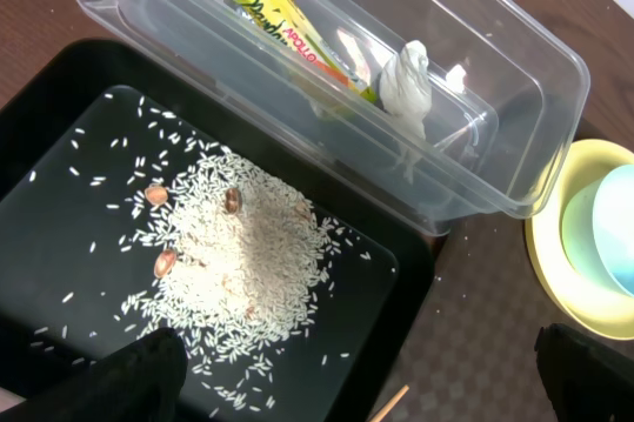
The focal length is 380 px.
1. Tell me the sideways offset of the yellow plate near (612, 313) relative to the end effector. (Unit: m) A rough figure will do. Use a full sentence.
Lining my fingers up with the yellow plate near (612, 313) takes a sideways move of 0.24 m right.
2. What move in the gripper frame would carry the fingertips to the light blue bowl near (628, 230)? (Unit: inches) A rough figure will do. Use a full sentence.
In the gripper's frame, the offset from the fingertips to the light blue bowl near (628, 230) is 10 in right, 4 in down and 10 in forward.
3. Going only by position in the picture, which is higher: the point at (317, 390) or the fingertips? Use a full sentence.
In the picture, the fingertips appear higher than the point at (317, 390).
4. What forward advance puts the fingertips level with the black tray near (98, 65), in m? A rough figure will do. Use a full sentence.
The approach depth from the fingertips to the black tray near (98, 65) is about 0.20 m.
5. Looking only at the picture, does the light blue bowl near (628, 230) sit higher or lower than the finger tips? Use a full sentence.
In the picture, the light blue bowl near (628, 230) appears higher than the finger tips.
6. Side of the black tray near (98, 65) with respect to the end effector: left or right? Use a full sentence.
The lateral correction needed for the black tray near (98, 65) is to the left.
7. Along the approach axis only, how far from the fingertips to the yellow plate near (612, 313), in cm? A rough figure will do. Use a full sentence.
The along-axis distance from the fingertips to the yellow plate near (612, 313) works out to 21 cm.
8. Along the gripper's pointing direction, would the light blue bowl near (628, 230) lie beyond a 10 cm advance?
yes
